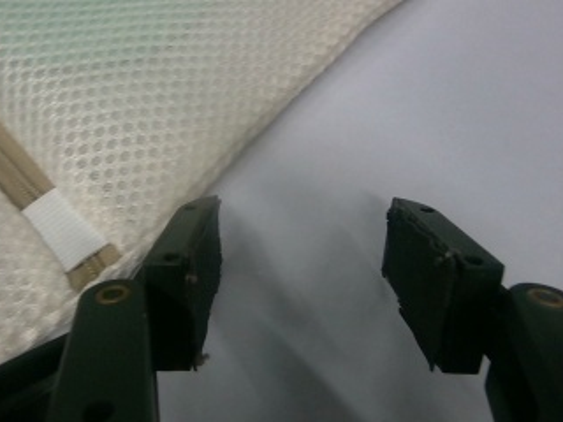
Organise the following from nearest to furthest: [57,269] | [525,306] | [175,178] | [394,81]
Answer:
1. [525,306]
2. [57,269]
3. [175,178]
4. [394,81]

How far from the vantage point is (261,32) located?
5.69 inches

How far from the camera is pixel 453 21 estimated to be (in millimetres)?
162

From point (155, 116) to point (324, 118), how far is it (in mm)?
59

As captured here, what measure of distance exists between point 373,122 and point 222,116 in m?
0.054

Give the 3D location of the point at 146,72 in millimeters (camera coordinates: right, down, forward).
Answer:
(-48, -49, 134)

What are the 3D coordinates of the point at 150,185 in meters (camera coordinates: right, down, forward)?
(-0.041, -0.008, 0.119)

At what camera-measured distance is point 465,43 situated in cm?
15.8

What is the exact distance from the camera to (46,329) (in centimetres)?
8.6

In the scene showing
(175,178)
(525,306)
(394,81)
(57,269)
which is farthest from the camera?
(394,81)

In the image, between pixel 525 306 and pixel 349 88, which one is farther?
pixel 349 88

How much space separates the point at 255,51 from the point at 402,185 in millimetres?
72

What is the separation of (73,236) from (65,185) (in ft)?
0.096

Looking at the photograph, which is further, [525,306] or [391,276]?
[391,276]

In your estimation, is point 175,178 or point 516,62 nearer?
point 175,178

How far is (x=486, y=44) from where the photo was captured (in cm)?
15.8

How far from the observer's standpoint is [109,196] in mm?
117

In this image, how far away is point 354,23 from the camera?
0.150m

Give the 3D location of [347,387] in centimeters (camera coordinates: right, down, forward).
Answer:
(1.8, 4.9, 10.6)

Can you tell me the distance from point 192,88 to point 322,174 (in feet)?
0.181

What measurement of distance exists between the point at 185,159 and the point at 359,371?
0.083m

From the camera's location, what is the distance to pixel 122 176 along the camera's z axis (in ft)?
0.391

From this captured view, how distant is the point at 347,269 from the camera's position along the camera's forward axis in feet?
0.388
